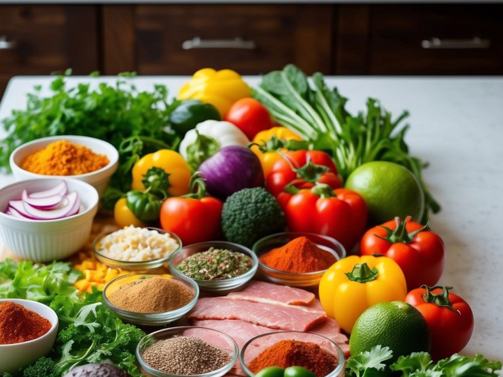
[request] distance from the spot at pixel (472, 199) to the white ceramic bowl at (81, 140)? Use cm.
[reply] roughly 46 centimeters
[request] Give me the range from the camera to the white ceramic bowl at (81, 140). Use cm.
[reply] roughly 162 centimeters
[request] The spot at pixel (56, 235) — depth? Use cm.
[reply] roughly 146 centimeters
[request] distance from camera to the spot at pixel (404, 38)? Use cm.
[reply] roughly 226 centimeters
